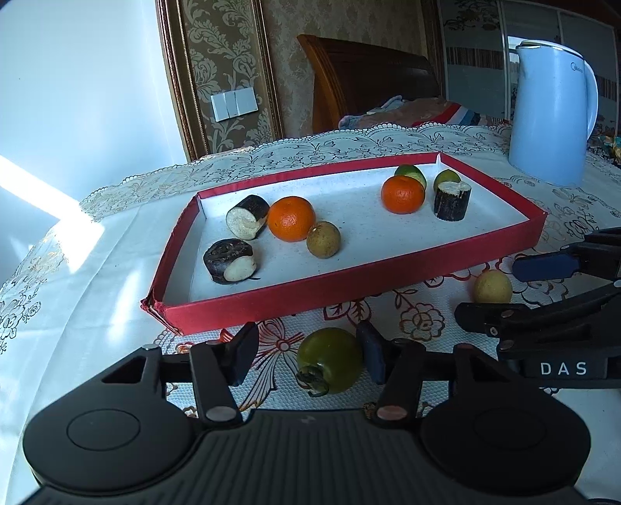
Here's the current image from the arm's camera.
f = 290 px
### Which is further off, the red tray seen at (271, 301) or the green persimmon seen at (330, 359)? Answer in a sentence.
Of the red tray seen at (271, 301) and the green persimmon seen at (330, 359), the more remote from the camera is the red tray.

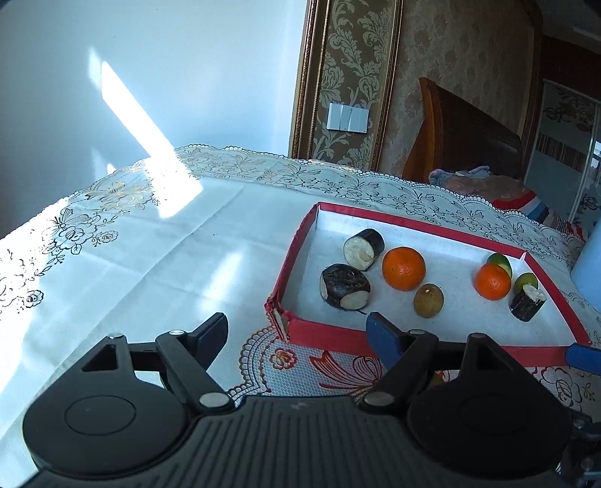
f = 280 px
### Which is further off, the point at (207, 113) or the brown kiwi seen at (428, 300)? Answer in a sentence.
Of the point at (207, 113) and the brown kiwi seen at (428, 300), the more remote from the camera is the point at (207, 113).

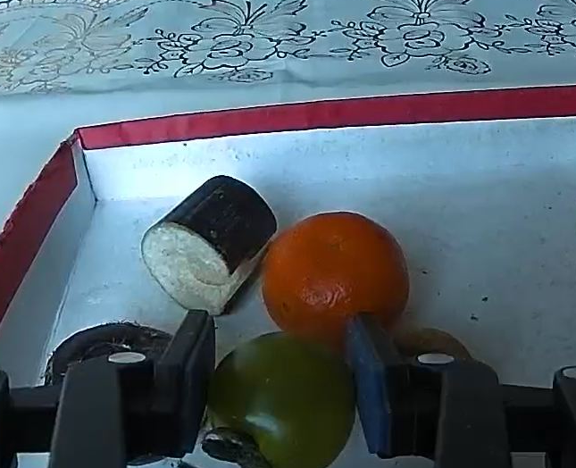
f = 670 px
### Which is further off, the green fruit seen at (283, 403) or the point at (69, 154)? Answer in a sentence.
Of the green fruit seen at (283, 403) and the point at (69, 154), the more remote from the camera is the point at (69, 154).

